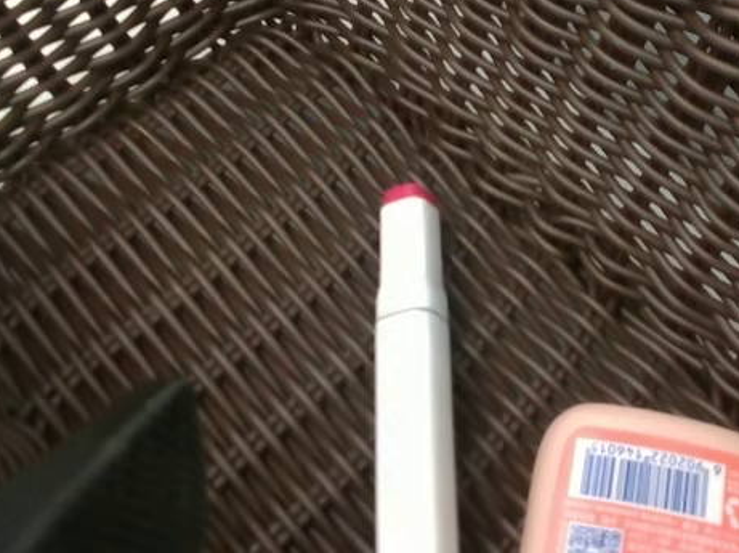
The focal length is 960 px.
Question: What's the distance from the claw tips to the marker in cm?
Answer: 10.9 centimeters away.

